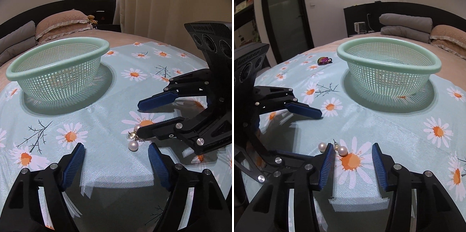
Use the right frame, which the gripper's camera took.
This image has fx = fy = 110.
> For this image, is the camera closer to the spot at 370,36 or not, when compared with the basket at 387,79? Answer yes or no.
No.
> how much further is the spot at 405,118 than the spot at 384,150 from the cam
25 mm.
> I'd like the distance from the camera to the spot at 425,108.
154 mm.
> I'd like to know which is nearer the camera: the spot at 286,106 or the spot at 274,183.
The spot at 274,183.
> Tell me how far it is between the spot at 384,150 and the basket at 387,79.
94 mm.
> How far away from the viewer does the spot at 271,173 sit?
72 mm.
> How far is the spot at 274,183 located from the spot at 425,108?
216 mm.
